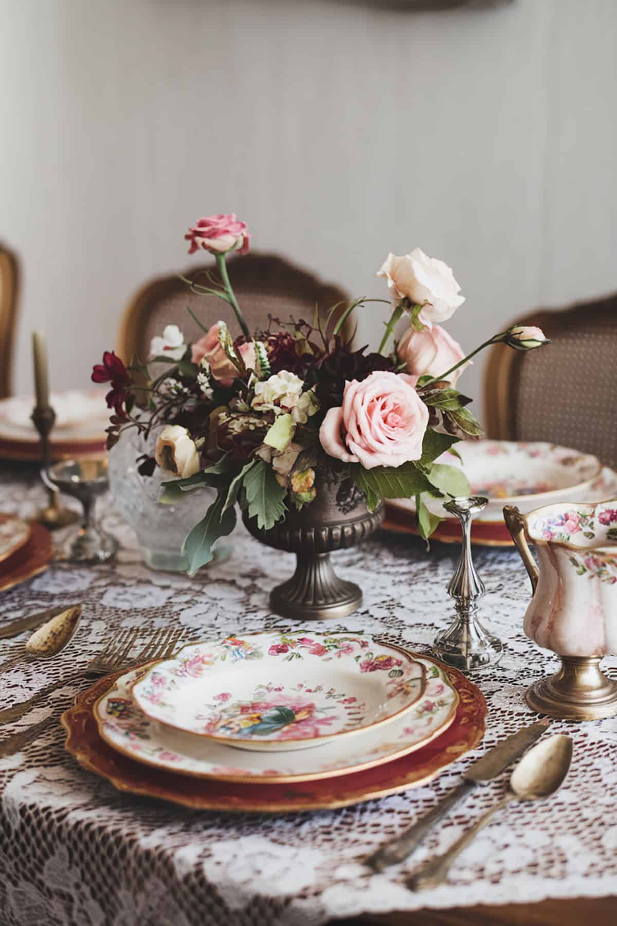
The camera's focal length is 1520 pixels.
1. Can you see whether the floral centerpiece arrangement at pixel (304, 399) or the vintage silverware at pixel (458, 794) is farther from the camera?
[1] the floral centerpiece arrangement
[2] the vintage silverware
1
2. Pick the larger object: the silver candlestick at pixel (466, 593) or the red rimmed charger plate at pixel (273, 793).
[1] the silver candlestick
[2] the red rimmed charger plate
2
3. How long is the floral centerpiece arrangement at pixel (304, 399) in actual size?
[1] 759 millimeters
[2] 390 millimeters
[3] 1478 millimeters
2
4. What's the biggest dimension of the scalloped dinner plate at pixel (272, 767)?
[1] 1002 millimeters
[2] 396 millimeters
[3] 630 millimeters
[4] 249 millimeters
4
